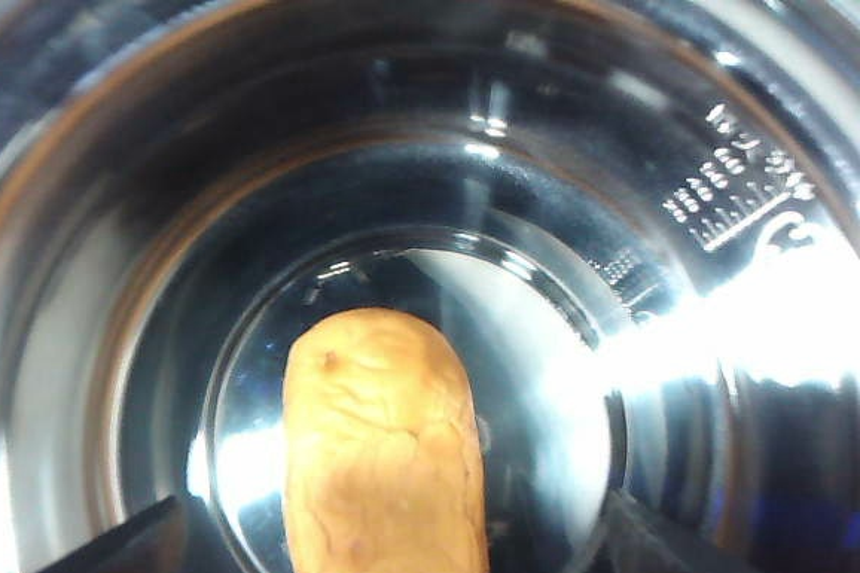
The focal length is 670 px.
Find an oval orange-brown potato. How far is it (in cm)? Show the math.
Position in the image: (384, 488)
Edges: (283, 497), (484, 487)
Size in the image = sqrt((484 - 283)^2 + (497 - 487)^2) = 201 px
Real size: about 4.7 cm
Depth = focal length * real size / size in the image = 670 * 4.7 / 201 = 15.7 cm
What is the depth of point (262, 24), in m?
0.146
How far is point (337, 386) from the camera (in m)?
0.157
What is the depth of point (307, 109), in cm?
17.2
